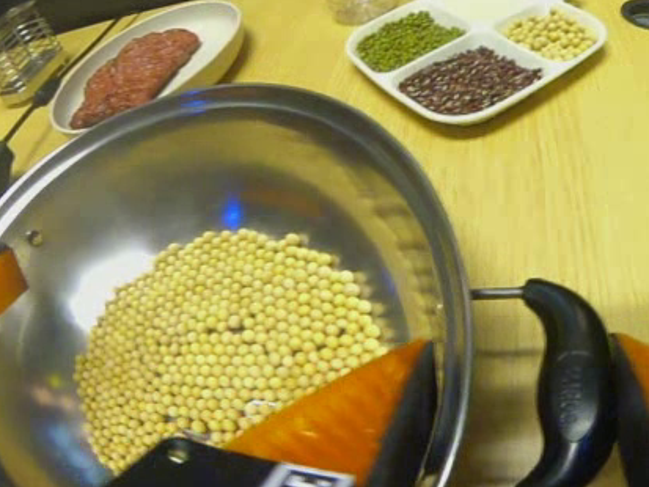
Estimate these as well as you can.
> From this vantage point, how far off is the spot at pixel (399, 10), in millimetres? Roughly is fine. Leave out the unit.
362
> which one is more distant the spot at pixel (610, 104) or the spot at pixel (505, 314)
spot at pixel (610, 104)
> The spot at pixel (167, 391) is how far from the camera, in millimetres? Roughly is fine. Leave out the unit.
230
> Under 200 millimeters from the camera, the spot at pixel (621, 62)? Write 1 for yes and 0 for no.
0
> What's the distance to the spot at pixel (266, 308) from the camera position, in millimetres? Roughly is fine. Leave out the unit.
240
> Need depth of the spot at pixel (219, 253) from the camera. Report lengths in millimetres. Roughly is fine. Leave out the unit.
270
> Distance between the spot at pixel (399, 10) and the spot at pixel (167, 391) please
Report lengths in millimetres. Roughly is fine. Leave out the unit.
347
